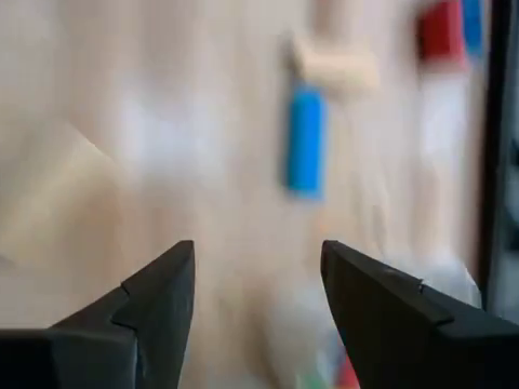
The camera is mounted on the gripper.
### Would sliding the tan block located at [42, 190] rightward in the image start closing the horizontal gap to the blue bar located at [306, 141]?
Yes

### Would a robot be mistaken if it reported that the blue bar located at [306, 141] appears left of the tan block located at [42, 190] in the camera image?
Yes

